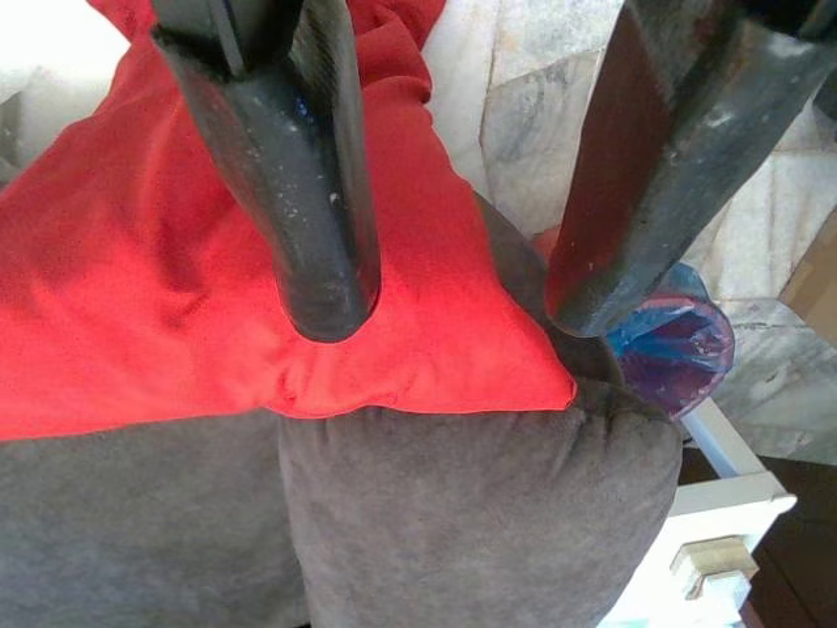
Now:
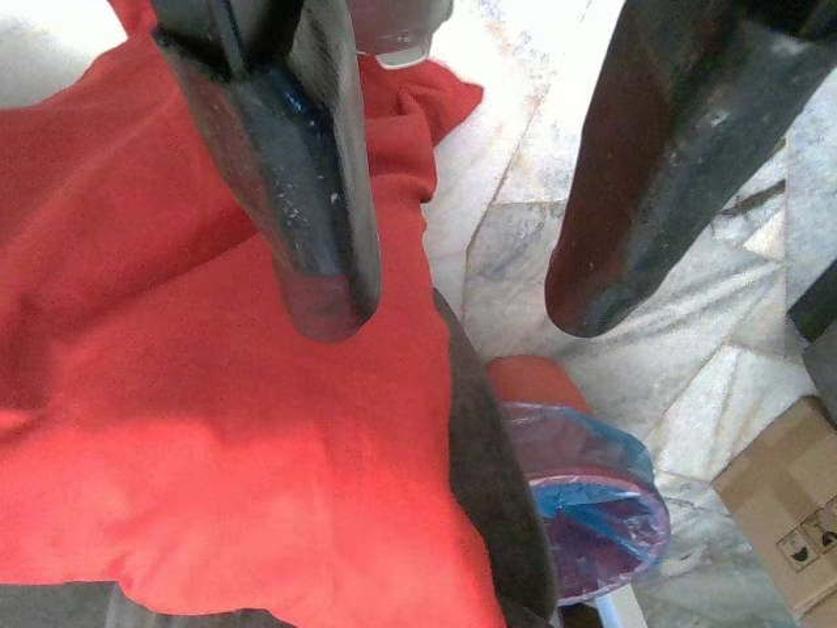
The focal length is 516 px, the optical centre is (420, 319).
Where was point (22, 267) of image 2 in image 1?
[152, 202]
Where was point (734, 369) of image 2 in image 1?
[772, 177]
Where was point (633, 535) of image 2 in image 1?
[701, 350]
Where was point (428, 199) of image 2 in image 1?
[428, 98]
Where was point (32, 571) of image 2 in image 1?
[230, 398]
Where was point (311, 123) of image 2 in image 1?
on the gripper
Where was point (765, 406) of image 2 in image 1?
[814, 205]
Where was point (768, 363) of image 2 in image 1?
[805, 161]
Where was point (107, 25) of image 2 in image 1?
[108, 36]
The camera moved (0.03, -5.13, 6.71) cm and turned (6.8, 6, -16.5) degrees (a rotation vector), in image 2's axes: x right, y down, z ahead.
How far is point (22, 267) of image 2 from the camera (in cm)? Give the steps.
In image 1: (152, 202)
Lens distortion: small
With the camera's turn undone = (152, 202) rotated by (-6.8, -6, 16.5) degrees = (127, 179)
Shift in x = 127 - 22 = 105 px
Pixels from centre = 127 - 420 = -293 px
Depth = (focal length * move right - pixels from centre * move ahead) / shift = (516 * 0.03 - (-293) * 6.71) / 105 = (15.48 - (-1966.03)) / 105 = 1981.51 / 105 = 18.9 cm
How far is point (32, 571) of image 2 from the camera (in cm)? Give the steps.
In image 1: (230, 398)
Lens distortion: small
With the camera's turn undone = (230, 398) rotated by (-6.8, -6, 16.5) degrees = (137, 397)
Shift in y = 397 - 571 = -174 px
Pixels from centre = 397 - 319 = 78 px
Depth = (focal length * move down - pixels from centre * move ahead) / shift = (516 * (-5.13) - 78 * 6.71) / (-174) = (-2647.08 - 523.38) / (-174) = -3170.46 / (-174) = 18.2 cm
